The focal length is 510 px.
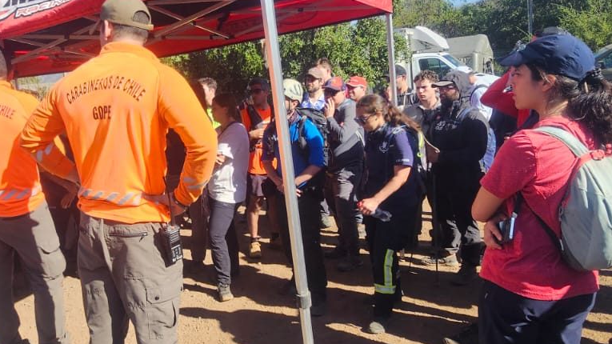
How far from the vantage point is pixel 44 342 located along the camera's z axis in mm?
2789

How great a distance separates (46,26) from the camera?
102 inches

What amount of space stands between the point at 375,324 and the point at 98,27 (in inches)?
142

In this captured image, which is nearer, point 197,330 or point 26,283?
point 197,330

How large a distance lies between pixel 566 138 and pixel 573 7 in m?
31.0

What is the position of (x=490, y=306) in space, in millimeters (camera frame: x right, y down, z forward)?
(730, 558, 2339)

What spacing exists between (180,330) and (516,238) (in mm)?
2739

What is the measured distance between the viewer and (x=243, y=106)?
5.11 m

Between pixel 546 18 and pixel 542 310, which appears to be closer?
pixel 542 310

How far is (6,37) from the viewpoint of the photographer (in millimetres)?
2695

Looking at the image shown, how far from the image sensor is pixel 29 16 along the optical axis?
262 cm

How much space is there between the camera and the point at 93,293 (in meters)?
2.13

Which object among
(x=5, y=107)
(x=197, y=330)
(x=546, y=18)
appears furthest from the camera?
(x=546, y=18)

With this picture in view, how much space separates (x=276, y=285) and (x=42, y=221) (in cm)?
269

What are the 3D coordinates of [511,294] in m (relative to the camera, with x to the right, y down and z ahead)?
(0.78, 0.49, 2.27)

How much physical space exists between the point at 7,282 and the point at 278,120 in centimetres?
193

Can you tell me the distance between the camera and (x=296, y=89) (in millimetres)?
4606

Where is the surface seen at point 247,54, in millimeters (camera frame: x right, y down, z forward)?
(-1395, -2634, 11429)

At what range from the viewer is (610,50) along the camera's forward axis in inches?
590

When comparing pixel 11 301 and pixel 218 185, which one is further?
pixel 218 185

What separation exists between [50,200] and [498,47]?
123 feet

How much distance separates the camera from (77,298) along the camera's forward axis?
4.74 metres

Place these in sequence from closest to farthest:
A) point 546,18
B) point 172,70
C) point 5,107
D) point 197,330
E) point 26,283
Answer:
point 172,70, point 5,107, point 197,330, point 26,283, point 546,18
